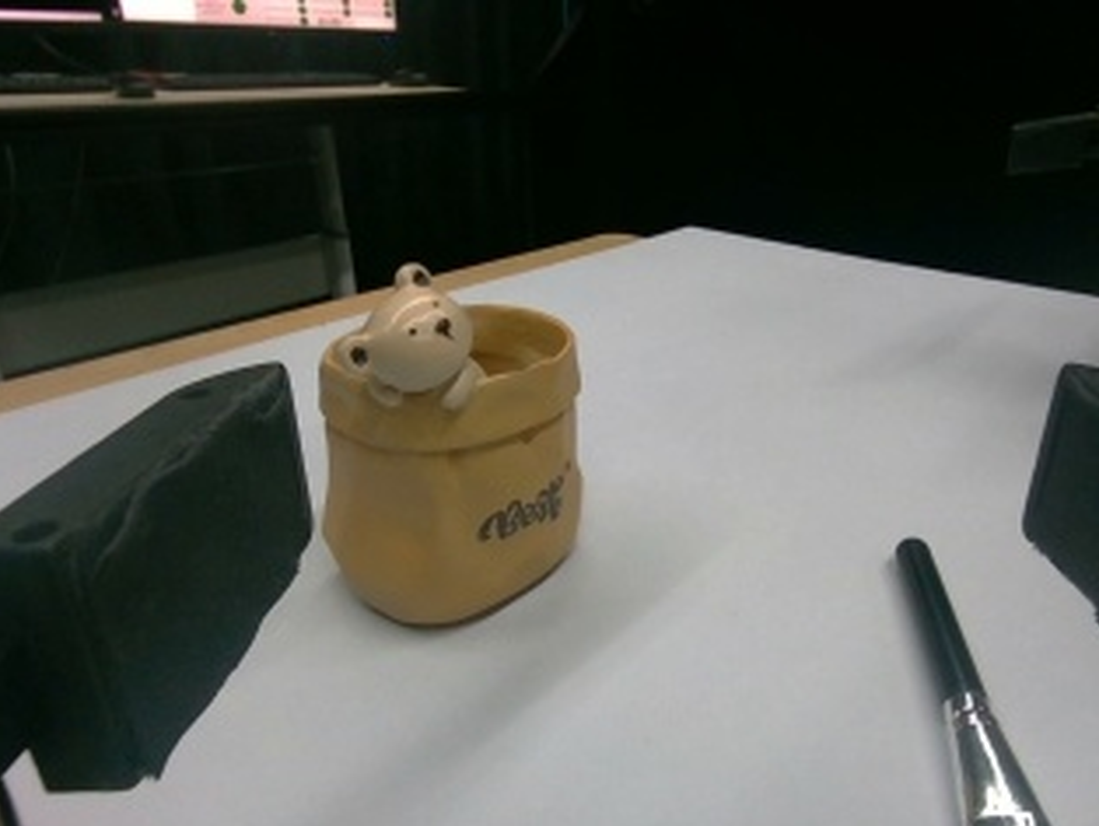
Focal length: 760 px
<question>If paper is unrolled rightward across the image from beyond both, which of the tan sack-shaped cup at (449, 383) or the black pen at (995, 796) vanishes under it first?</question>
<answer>the tan sack-shaped cup</answer>
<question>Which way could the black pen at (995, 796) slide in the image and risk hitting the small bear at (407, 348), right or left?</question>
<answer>left</answer>
